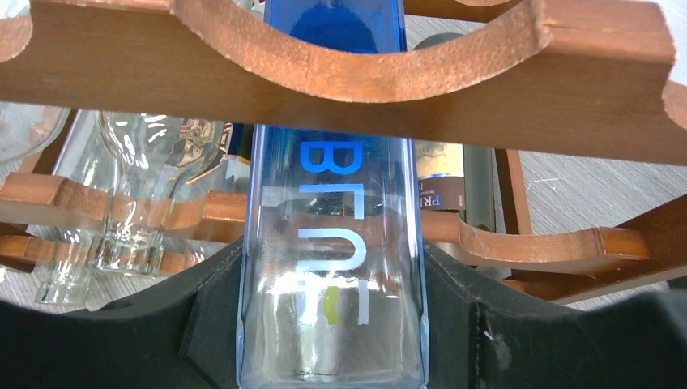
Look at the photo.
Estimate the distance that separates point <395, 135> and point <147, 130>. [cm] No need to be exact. 13 cm
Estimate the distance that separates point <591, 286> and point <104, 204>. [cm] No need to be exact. 27 cm
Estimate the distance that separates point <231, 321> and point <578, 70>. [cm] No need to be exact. 11 cm
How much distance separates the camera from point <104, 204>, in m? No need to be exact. 0.17 m
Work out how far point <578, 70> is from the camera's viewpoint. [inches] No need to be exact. 3 in
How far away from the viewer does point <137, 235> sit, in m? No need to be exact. 0.16 m
